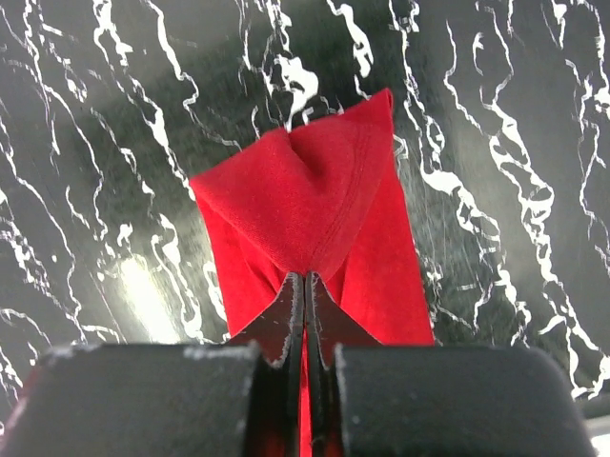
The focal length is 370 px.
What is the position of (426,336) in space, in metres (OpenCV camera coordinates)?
(0.101, 0.089, 0.320)

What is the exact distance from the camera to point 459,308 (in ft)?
1.064

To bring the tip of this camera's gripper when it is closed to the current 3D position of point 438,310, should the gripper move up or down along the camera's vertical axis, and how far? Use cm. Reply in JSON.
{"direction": "down", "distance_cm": 4.9}

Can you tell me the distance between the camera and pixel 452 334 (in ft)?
1.086

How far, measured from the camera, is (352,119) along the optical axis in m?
0.272

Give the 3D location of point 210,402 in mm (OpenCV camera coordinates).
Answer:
(-8, 14, 31)

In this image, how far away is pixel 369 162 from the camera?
0.774 ft

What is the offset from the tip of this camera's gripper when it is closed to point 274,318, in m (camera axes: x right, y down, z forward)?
(-0.007, 0.003, -0.053)

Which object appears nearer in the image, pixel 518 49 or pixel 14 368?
pixel 518 49

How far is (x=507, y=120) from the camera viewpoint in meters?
0.284

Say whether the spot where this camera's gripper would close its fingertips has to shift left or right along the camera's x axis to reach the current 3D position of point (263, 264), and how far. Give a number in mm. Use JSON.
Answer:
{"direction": "left", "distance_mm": 37}

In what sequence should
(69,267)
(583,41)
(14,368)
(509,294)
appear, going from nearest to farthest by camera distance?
(583,41) → (509,294) → (69,267) → (14,368)

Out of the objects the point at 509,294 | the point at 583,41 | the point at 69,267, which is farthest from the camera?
the point at 69,267

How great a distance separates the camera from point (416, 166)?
30.0 centimetres

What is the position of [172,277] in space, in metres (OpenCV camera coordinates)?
(-0.128, 0.042, 0.348)

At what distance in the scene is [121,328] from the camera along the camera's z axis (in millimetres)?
368

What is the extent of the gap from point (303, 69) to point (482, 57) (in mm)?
135

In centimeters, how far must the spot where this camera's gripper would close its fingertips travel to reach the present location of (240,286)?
19.2

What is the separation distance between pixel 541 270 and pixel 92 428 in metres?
0.350

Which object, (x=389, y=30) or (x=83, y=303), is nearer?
(x=389, y=30)

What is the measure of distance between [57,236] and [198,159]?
16.2 cm

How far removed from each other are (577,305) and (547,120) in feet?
0.515

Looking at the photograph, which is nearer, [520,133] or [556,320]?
[520,133]

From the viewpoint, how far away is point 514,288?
1.033ft

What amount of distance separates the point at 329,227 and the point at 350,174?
0.148ft

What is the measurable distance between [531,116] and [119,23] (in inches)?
13.11

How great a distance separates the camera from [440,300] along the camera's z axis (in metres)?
0.324
